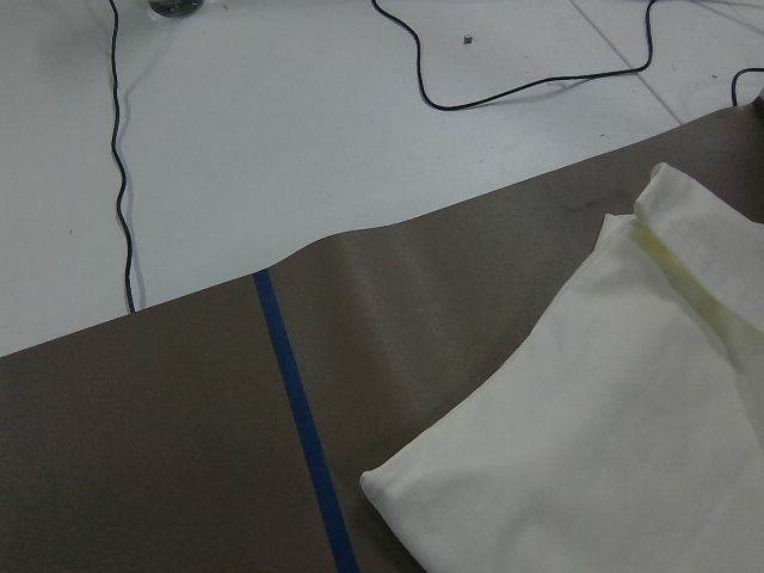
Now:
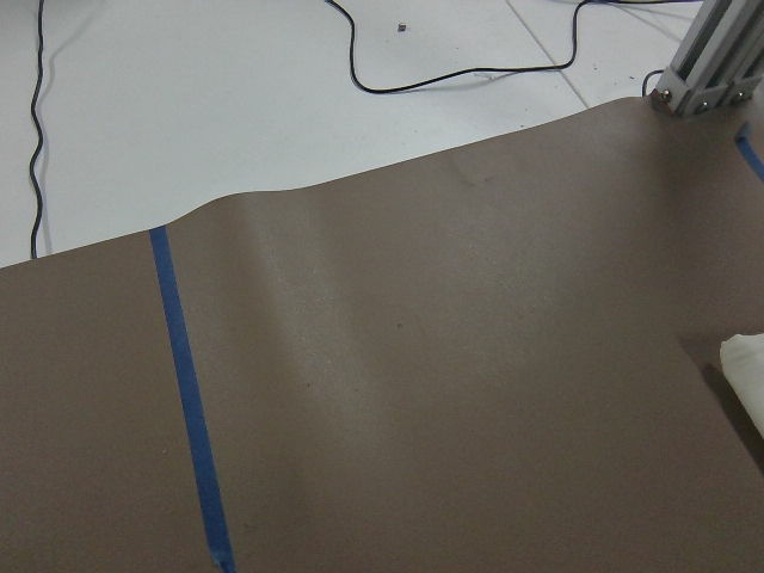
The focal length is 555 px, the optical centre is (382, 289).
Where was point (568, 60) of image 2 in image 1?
[645, 62]
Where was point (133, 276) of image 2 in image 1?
[241, 322]
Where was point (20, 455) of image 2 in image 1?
[153, 509]
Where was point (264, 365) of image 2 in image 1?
[380, 411]
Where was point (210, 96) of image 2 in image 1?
[283, 123]
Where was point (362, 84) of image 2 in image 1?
[432, 101]
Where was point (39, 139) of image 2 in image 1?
[123, 177]
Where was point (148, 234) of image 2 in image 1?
[252, 279]
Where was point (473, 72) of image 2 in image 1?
[546, 82]
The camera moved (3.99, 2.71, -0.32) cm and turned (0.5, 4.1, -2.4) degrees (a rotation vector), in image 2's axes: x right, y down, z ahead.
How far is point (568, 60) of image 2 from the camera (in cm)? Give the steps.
In image 1: (645, 62)
Lens distortion: small
Corrected for the turn = (645, 62) rotated by (-0.5, -4.1, 2.4) degrees = (606, 85)
Shift in x = 606 - 568 = 38 px
Pixels from centre = 606 - 382 = 224 px
Depth = (focal length · move right - pixels from centre · move ahead) / shift = (555 · 3.99 - 224 · (-0.32)) / 38 = (2214.45 - (-71.68)) / 38 = 2286.13 / 38 = 60.2 cm
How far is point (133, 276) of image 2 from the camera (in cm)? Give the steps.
In image 1: (241, 322)
Lens distortion: small
Corrected for the turn = (241, 322) rotated by (-0.5, -4.1, 2.4) degrees = (196, 321)
Shift in x = 196 - 133 = 63 px
Pixels from centre = 196 - 382 = -186 px
Depth = (focal length · move right - pixels from centre · move ahead) / shift = (555 · 3.99 - (-186) · (-0.32)) / 63 = (2214.45 - 59.52) / 63 = 2154.93 / 63 = 34.2 cm
